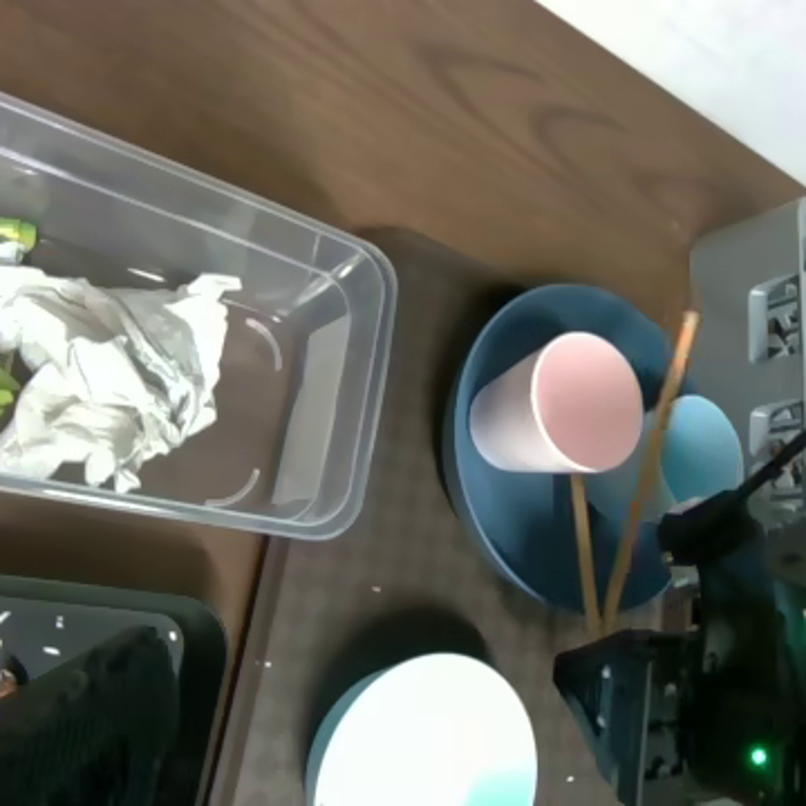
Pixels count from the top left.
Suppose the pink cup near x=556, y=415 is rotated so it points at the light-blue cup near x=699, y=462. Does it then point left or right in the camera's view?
right
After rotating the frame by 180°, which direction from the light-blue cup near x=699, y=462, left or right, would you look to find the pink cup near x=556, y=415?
right
